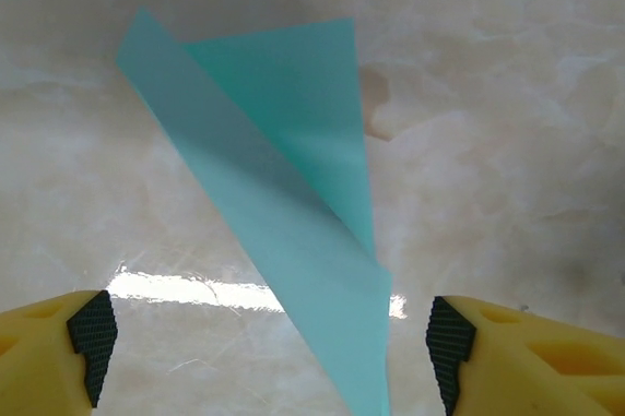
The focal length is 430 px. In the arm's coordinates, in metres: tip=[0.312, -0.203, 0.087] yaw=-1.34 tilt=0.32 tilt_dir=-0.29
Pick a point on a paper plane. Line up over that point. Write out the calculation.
Paper plane: pixel (275, 209)
Going straight down, the gripper lands at: (240, 211)
Gap right in the picture: about 0.014 m
Gap up in the picture: about 0.000 m
Picture right, in the arm's axes = (cos(yaw), sin(yaw)) = (cos(-1.34), sin(-1.34)) = (0.229, -0.973)
Picture up, in the arm's axes = (-sin(yaw), cos(yaw)) = (0.973, 0.229)
Move = gap right * picture right + gap up * picture up = 0.014 * (0.229, -0.973) + 0.000 * (0.973, 0.229) = (0.003, -0.014) m
Target = tip + move = (0.312, -0.203) + (0.003, -0.014) = (0.315, -0.217) m
Distance to move = sqrt(0.003^2 + (-0.014)^2) = 0.014 m
Already lined up (within 0.02 m)? 0.014 < 0.02, so yes
